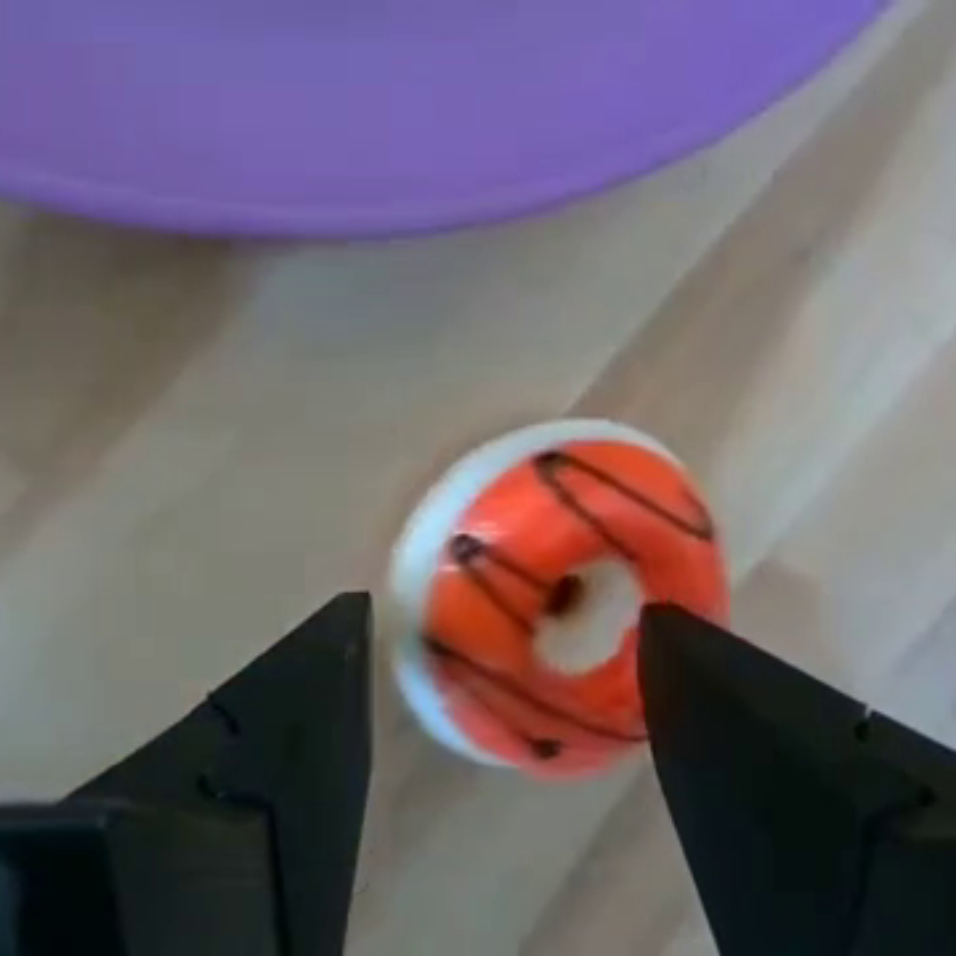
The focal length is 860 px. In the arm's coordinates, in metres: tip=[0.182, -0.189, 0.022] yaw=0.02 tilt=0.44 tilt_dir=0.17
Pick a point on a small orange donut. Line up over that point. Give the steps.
Small orange donut: at (553, 590)
Where the gripper would land: (490, 613)
Gap right in the picture ≈ 0.009 m
Gap up in the picture ≈ 0.002 m
Picture right, in the arm's axes = (cos(yaw), sin(yaw)) = (cos(0.02), sin(0.02)) = (1.000, 0.020)
Picture up, in the arm's axes = (-sin(yaw), cos(yaw)) = (-0.020, 1.000)
Move = gap right × picture right + gap up × picture up = 0.009 × (1.000, 0.020) + 0.002 × (-0.020, 1.000) = (0.009, 0.002) m
Target = tip + move = (0.182, -0.189) + (0.009, 0.002) = (0.191, -0.187) m
Distance to move = √(0.009² + 0.002²) = 0.009 m
Lined up to begin with (within 0.02 m)? 0.009 < 0.02, so yes
